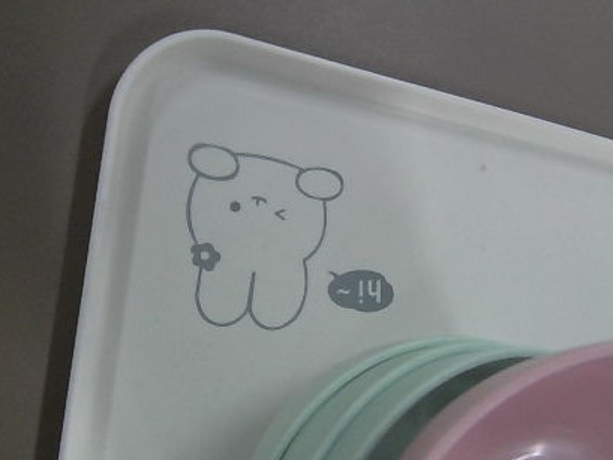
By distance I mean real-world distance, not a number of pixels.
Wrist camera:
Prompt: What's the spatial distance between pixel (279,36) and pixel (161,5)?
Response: Looks like 4.3 cm.

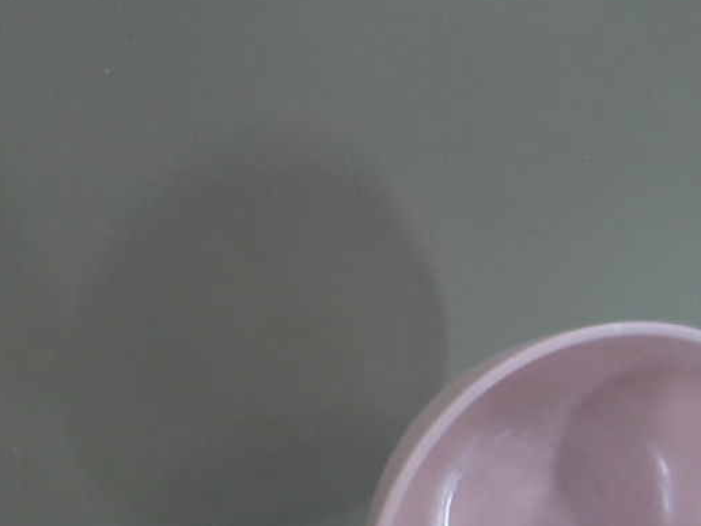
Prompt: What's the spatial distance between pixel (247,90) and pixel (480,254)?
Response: Looks like 10.9 cm.

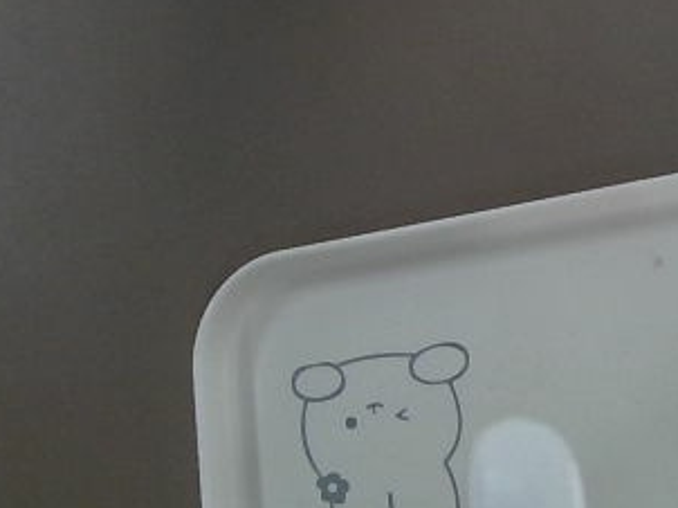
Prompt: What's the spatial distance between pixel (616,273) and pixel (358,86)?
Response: Looks like 10.8 cm.

